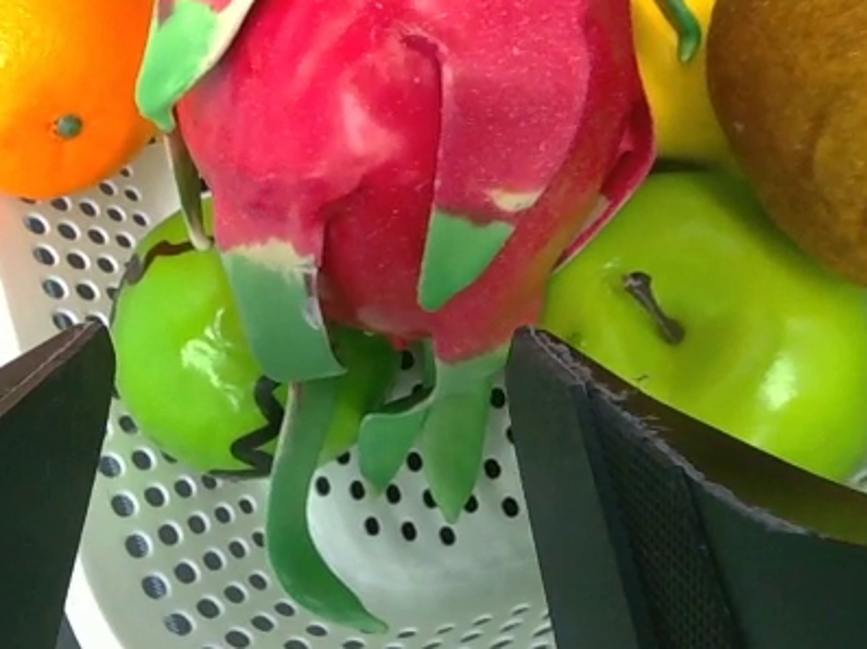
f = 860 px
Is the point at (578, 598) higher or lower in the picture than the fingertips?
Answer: lower
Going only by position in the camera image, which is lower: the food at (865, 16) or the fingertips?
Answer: the fingertips
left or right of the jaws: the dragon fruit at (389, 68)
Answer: right
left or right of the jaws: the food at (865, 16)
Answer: right
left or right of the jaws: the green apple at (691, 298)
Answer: right
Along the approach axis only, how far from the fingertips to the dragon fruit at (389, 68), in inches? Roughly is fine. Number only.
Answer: 1
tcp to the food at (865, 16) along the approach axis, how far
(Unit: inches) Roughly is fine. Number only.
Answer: 1
